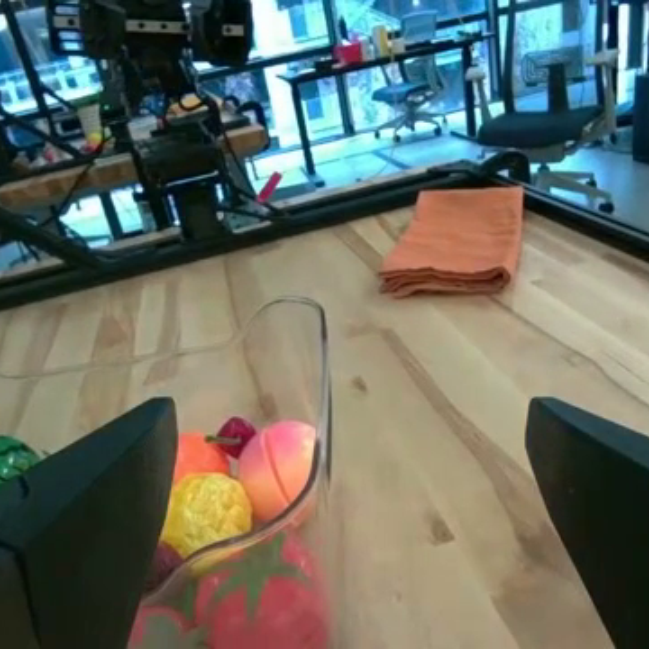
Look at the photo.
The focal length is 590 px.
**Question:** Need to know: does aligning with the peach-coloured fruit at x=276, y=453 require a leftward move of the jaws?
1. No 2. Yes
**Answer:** 2

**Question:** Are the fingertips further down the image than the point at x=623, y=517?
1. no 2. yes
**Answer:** 1

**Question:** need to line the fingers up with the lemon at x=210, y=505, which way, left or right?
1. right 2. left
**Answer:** 2

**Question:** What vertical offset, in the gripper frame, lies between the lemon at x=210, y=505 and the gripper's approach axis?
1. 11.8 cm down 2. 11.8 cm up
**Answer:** 1

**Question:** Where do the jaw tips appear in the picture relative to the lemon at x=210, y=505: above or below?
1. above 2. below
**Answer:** 1

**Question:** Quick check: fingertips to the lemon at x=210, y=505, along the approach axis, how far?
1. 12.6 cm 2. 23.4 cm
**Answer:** 1

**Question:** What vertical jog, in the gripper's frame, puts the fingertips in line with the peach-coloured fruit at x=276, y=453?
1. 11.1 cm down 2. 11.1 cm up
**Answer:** 1

